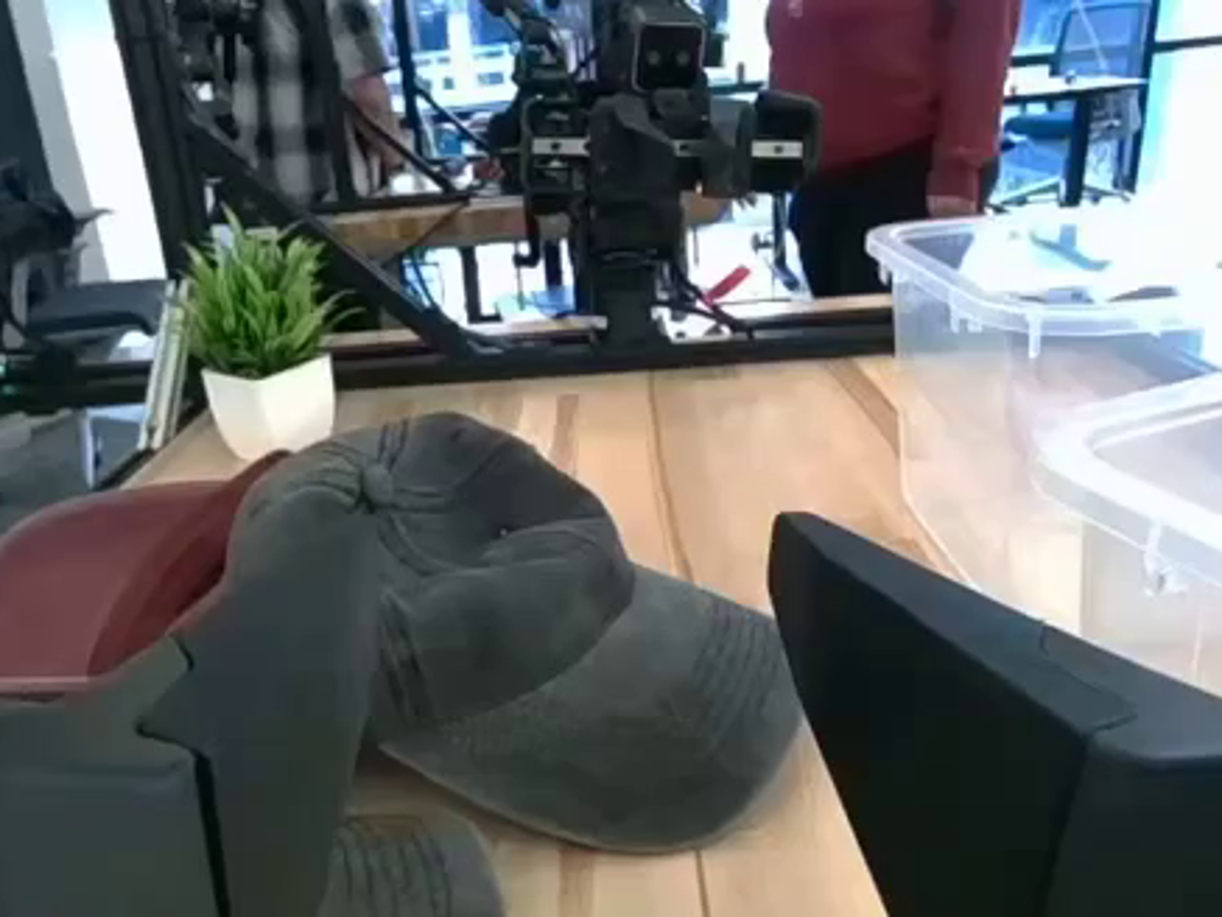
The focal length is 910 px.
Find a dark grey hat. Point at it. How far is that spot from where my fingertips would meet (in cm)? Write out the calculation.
Where the fingertips would meet: at (596, 572), depth: about 10.9 cm
Dark grey hat: at (583, 683), depth: about 31.9 cm
Forward = object depth - fingertip depth = 31.9 - 10.9 = 21.0 cm
Right of the fingertips: about 1.6 cm
Down from the fingertips: about 7.5 cm
Straight-line distance = sqrt(forward^2 + right^2 + down^2) = sqrt(21.0^2 + 1.6^2 + 7.5^2) = 22.4 cm
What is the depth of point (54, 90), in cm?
339.3
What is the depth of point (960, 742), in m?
0.070
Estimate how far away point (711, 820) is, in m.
0.303
